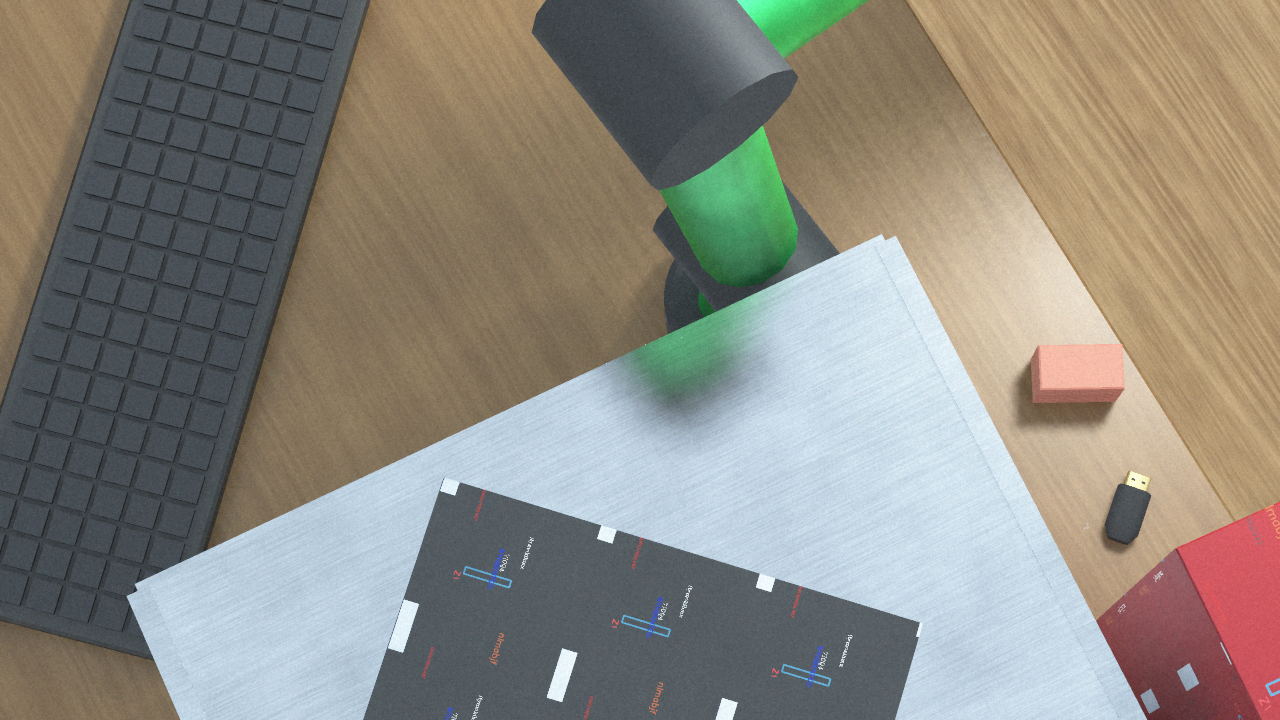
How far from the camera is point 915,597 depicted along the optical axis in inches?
46.51

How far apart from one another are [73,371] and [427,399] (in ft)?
0.632

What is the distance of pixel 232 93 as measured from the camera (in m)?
1.507

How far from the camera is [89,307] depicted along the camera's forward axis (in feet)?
4.847

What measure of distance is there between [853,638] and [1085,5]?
4.090 ft

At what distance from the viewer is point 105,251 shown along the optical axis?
1484mm

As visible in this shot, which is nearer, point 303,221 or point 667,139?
point 667,139

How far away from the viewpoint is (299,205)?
149.2 cm

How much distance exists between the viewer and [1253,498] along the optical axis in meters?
2.202

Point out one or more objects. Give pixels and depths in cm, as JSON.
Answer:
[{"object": "plug", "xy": [1128, 508], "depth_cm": 144.7}, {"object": "block", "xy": [1077, 373], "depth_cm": 144.1}]

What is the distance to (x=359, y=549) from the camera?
46.88 inches

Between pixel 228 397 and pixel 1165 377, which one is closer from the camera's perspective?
pixel 228 397

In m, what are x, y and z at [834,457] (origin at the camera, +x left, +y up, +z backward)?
(-0.086, -0.043, -1.196)

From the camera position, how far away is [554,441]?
1200 millimetres

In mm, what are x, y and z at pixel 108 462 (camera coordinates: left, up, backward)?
(287, -55, -1458)

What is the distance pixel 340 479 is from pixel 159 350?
12.1 cm

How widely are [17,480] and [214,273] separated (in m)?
0.154

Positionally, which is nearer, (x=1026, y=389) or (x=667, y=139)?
(x=667, y=139)
